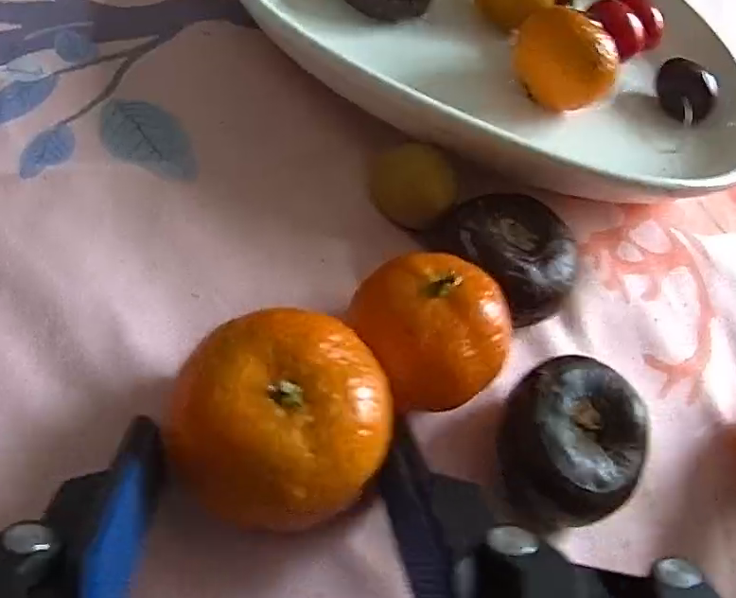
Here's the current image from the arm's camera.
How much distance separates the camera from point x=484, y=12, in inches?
Looks like 9.1 inches.
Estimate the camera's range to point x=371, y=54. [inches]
The depth is 8.0 inches.
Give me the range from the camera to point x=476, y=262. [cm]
Close to 14.8 centimeters.
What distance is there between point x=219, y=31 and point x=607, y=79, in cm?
They're about 14.7 centimeters apart.
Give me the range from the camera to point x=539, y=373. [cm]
13.2 centimeters from the camera.
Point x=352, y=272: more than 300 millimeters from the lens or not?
Nope
